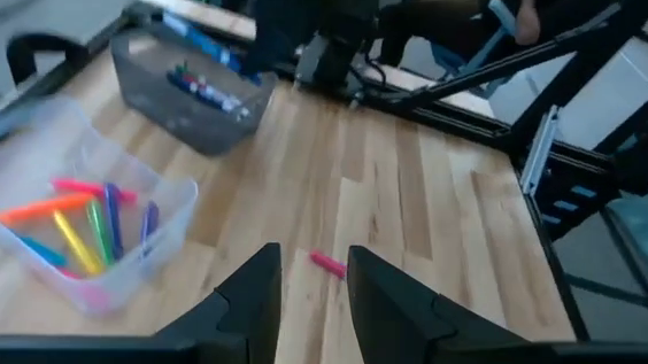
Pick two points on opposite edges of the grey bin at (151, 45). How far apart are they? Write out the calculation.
Real span ≈ 20.7 cm
Opposite edges: (112, 59), (258, 123)
Apparent span = sqrt((258 - 112)^2 + (123 - 59)^2) = 159 px
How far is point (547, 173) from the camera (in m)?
0.71
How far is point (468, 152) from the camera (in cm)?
66.2
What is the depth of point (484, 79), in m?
0.61
